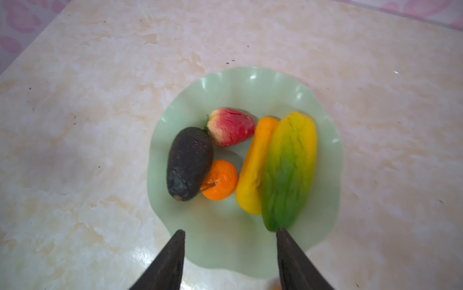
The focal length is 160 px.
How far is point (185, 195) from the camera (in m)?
0.16
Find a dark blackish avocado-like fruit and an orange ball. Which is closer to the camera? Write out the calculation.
Dark blackish avocado-like fruit: pixel (192, 149), depth: about 17.4 cm
Orange ball: pixel (219, 184), depth: about 19.8 cm
Comparison: 17.4 < 19.8
Closer: dark blackish avocado-like fruit
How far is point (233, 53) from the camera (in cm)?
30.6
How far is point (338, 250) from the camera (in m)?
0.20
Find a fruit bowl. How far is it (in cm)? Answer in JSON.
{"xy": [230, 242], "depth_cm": 17.8}
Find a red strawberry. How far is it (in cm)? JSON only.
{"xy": [230, 126], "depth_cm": 21.0}
